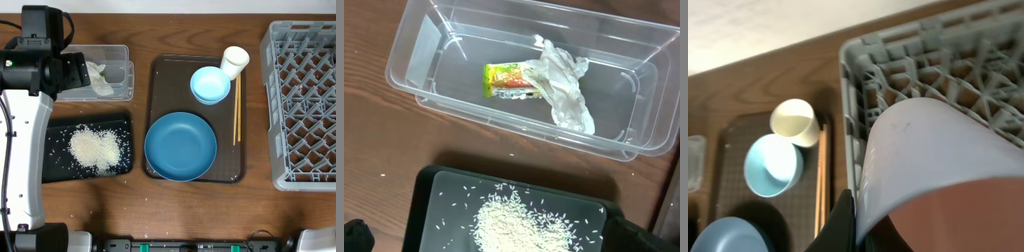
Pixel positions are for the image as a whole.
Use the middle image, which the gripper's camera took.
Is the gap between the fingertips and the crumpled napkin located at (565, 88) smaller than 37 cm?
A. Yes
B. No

A.

